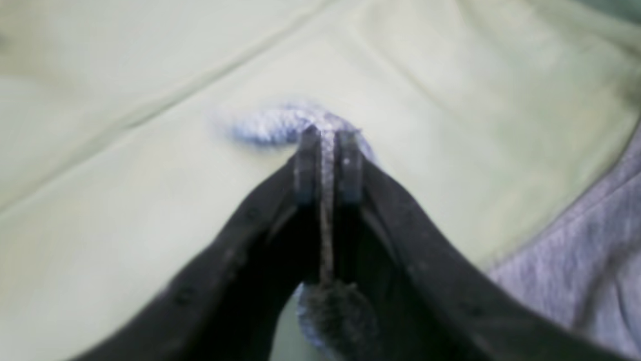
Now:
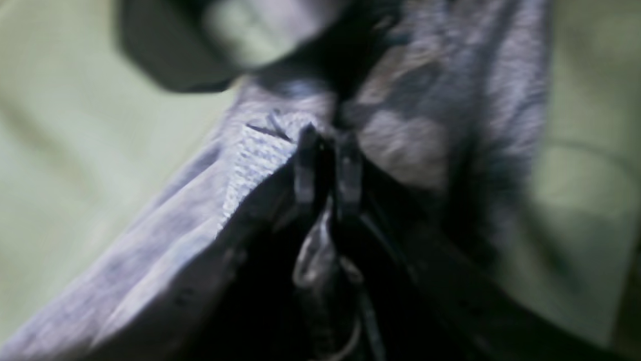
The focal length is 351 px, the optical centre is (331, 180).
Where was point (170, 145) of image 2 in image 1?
[584, 113]
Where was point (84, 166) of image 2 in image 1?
[498, 111]
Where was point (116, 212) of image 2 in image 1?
[545, 157]
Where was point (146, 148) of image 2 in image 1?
[560, 110]
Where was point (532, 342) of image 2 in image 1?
on the gripper
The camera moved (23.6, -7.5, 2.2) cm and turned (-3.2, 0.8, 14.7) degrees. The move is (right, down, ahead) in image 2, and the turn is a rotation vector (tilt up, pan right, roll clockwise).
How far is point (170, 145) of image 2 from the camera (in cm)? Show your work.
Same point in image 1: (584, 113)
Lens distortion: small
Without the rotation = (584, 113) rotated by (3.2, -0.8, -14.7) degrees = (553, 31)
Parallax in x = 553 - 170 = 383 px
Pixels from centre = 553 - 331 = 222 px
Depth = (focal length × move right - pixels from centre × move ahead) / parallax = (351 × 23.6 - 222 × 2.2) / 383 = (8283.6 - 488.4) / 383 = 7795.2 / 383 = 20.4 cm
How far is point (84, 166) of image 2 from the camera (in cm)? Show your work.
Same point in image 1: (498, 111)
Lens distortion: small
Without the rotation = (498, 111) rotated by (3.2, -0.8, -14.7) degrees = (469, 51)
Parallax in x = 469 - 84 = 385 px
Pixels from centre = 469 - 331 = 138 px
Depth = (focal length × move right - pixels from centre × move ahead) / parallax = (351 × 23.6 - 138 × 2.2) / 385 = (8283.6 - 303.6) / 385 = 7980 / 385 = 20.7 cm
